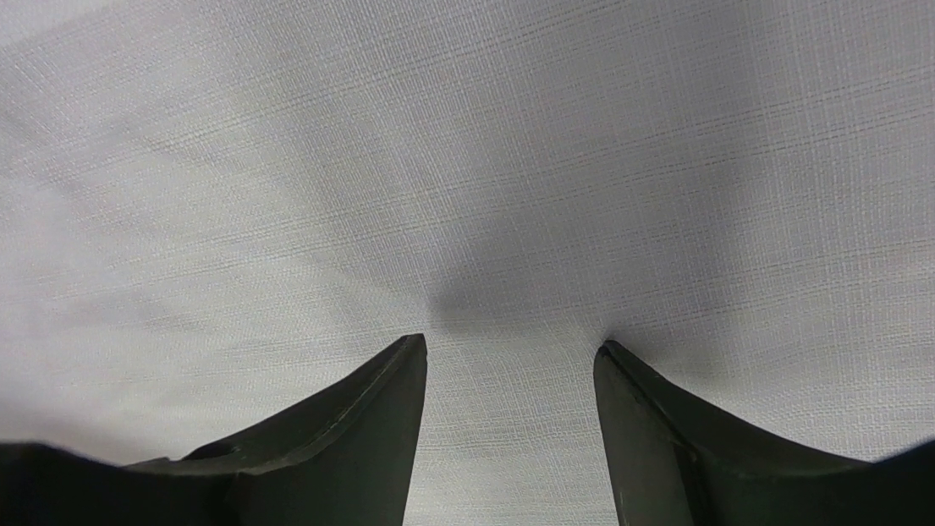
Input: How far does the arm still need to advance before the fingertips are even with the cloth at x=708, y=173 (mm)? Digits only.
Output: 16
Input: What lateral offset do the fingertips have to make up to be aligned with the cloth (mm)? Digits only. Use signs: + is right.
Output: 44
